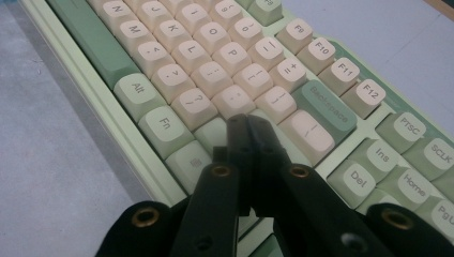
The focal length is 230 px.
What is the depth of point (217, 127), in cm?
11.0
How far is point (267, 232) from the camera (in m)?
0.095
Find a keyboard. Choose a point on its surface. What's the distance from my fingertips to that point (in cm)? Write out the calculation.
Where the fingertips would meet: at (244, 142), depth ≈ 11.2 cm
Keyboard: at (177, 63), depth ≈ 13.1 cm
Forward = object depth - fingertip depth = 13.1 - 11.2 = 1.9 cm
Right of the fingertips ≈ -3.7 cm
Down from the fingertips ≈ -4.3 cm
Distance = √(forward² + right² + down²) = √(1.9² + (-3.7)² + (-4.3)²) = 6.0 cm
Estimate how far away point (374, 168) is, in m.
0.114
